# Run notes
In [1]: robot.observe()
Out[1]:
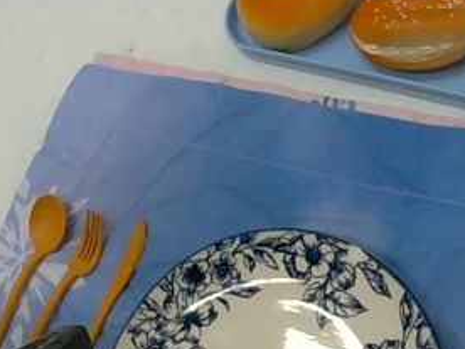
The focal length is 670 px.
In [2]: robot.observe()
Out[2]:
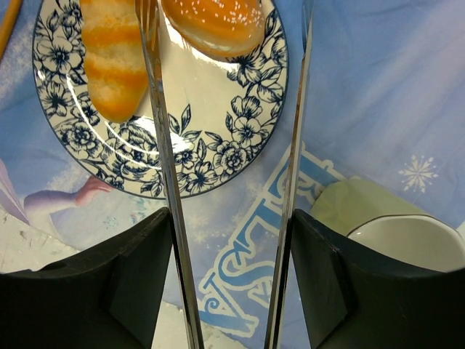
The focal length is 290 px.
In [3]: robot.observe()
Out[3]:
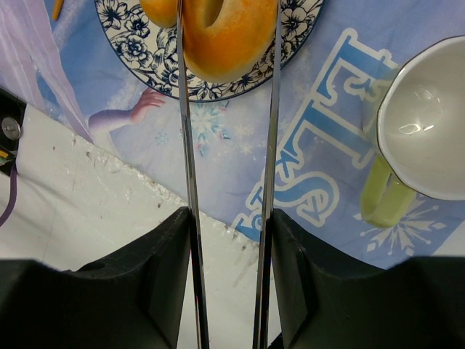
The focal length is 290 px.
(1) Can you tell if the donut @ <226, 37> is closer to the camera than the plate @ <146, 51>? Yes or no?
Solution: Yes
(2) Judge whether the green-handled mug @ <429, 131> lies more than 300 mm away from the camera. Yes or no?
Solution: No
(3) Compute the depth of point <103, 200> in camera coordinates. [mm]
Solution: 361 mm or so.
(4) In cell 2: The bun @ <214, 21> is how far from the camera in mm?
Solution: The depth is 195 mm.
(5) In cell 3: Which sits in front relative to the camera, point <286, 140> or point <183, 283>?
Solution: Point <183, 283> is in front.
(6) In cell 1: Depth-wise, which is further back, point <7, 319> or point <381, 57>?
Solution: Point <7, 319> is more distant.
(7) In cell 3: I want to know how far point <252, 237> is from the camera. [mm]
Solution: Looks like 311 mm.
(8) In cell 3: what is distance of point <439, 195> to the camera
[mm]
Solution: The camera is 149 mm from point <439, 195>.
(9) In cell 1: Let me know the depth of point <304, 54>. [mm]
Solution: It's 474 mm away.
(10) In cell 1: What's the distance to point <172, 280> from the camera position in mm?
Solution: About 424 mm from the camera.
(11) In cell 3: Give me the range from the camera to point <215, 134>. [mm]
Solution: That's 294 mm.
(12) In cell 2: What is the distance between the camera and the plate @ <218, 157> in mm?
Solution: I'd estimate 259 mm.
